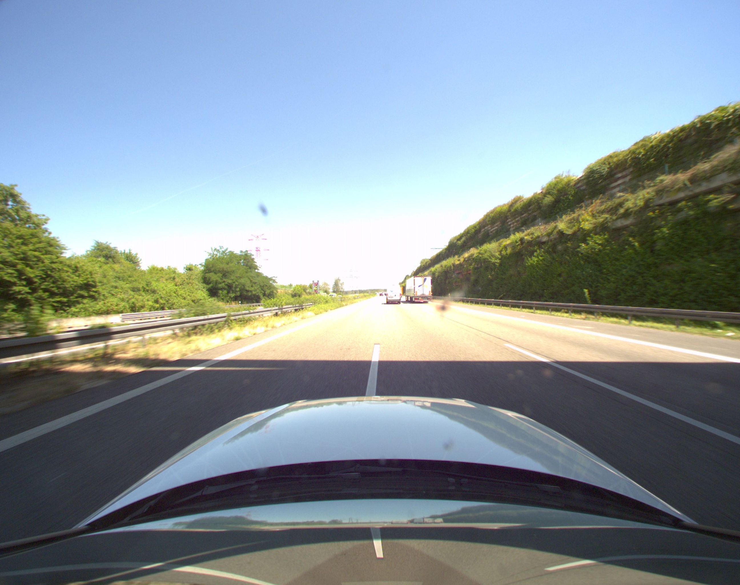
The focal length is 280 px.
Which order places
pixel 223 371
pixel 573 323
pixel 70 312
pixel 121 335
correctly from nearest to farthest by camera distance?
1. pixel 223 371
2. pixel 121 335
3. pixel 573 323
4. pixel 70 312

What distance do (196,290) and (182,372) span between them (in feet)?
141

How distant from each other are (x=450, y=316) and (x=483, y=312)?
440 centimetres

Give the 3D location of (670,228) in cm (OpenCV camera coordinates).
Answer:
(1471, -306, 1381)

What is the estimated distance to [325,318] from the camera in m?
17.5

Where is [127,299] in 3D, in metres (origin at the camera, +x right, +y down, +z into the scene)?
(-27.93, 0.99, 31.25)

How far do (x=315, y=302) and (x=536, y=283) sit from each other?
2039 centimetres

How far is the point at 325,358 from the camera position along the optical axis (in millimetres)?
6503

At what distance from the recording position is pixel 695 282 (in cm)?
1232

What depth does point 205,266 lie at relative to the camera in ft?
157

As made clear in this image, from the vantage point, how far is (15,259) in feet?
71.9

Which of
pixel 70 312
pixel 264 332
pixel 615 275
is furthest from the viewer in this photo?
pixel 70 312

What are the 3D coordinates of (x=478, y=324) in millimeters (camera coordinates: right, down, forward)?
(4769, 1540, 12852)

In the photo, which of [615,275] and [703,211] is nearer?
[703,211]

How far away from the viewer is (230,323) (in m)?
12.2

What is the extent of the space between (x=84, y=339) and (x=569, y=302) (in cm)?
2049

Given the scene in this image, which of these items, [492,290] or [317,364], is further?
[492,290]

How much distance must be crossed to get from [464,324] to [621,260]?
1151 cm

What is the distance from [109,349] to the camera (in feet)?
23.6

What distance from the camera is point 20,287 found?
21.9 metres

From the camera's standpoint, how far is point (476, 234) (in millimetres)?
62118

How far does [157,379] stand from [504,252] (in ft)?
113
